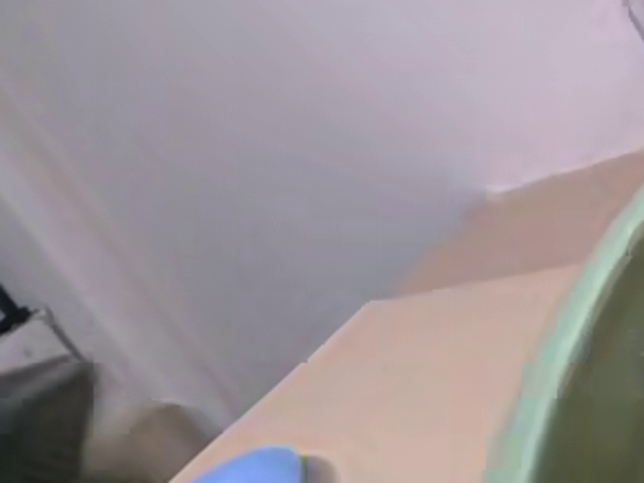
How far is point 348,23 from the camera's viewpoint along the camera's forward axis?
0.98 meters

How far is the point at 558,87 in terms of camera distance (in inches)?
33.78

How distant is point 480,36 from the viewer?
0.88m

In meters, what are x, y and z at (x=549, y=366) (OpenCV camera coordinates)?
(0.024, 0.013, 0.094)

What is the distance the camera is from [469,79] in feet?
3.01

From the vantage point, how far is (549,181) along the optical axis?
918 millimetres

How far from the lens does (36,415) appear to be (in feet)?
0.28

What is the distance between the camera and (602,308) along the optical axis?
9.7 cm

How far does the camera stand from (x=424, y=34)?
92.1cm

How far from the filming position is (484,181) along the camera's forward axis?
0.99m
